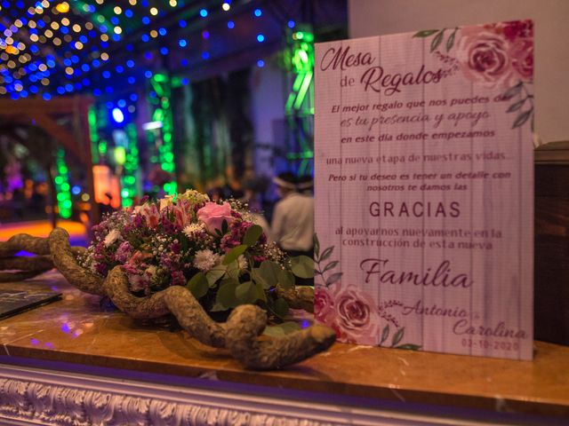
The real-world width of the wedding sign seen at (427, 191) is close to 281 mm.
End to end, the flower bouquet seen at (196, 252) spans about 340 mm.
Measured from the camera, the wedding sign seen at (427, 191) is 999 mm away.
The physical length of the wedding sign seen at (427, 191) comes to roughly 417 mm.
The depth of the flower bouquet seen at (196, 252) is 1160 mm.
